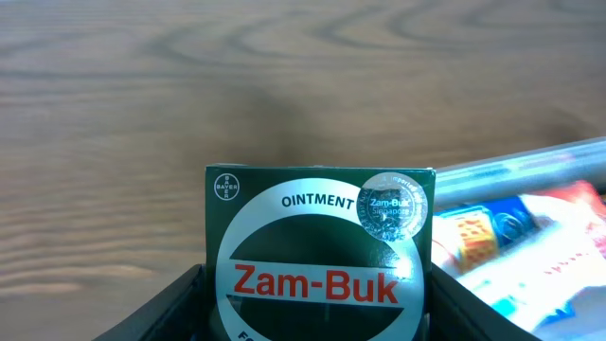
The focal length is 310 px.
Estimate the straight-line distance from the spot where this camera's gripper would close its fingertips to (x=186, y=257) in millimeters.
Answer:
208

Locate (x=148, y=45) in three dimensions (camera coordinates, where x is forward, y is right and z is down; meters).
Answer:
(0.354, -0.182, -0.146)

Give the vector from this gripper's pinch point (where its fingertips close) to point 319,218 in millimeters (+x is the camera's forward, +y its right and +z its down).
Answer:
(-15, 5, -22)

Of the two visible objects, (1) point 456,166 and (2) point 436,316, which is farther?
(1) point 456,166

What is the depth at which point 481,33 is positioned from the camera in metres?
0.398

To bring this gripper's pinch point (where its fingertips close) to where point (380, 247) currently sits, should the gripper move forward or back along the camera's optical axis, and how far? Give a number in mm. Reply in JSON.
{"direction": "back", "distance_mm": 17}

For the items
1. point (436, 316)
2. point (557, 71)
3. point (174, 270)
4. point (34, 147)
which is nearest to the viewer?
point (436, 316)

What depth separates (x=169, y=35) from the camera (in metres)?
0.361

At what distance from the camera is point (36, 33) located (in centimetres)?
34.9

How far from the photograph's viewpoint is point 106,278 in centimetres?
26.0

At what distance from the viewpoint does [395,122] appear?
33.8cm

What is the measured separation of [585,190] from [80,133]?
0.489m

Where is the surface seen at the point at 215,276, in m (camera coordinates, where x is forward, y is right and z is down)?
(0.084, -0.024, 0.029)

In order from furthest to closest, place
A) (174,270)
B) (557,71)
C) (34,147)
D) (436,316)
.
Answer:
(557,71)
(34,147)
(174,270)
(436,316)

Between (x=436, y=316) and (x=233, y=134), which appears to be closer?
(x=436, y=316)

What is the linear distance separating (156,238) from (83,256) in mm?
62

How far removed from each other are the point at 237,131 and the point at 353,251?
0.863 feet

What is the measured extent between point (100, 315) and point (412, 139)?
13.08 inches

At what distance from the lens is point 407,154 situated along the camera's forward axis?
1.063ft

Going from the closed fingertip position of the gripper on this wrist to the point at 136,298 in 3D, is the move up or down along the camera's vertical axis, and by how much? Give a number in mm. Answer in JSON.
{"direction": "down", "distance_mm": 73}

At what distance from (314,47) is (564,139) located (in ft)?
1.006

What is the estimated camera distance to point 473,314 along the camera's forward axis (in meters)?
0.061

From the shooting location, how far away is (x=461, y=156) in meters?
0.328

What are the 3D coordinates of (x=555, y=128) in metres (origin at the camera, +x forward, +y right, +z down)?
(0.351, 0.289, -0.050)

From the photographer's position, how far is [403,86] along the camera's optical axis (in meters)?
0.357

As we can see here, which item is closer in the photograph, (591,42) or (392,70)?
(392,70)

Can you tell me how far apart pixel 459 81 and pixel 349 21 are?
0.155 meters
